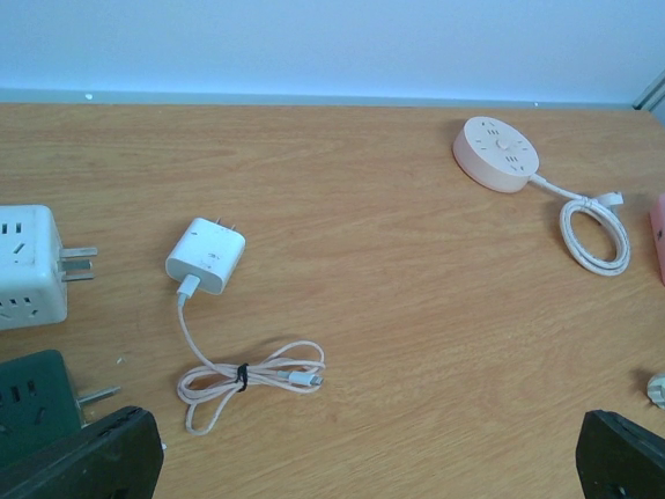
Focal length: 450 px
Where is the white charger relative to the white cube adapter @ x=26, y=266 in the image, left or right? Right
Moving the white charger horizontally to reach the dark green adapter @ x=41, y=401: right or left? Left
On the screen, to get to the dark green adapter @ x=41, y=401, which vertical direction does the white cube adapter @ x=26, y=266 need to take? Down
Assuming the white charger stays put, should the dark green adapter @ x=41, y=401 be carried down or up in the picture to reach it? Up
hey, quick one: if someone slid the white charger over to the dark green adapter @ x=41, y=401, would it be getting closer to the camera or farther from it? Closer
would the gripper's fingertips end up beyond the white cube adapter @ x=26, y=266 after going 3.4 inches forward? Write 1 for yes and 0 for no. 0
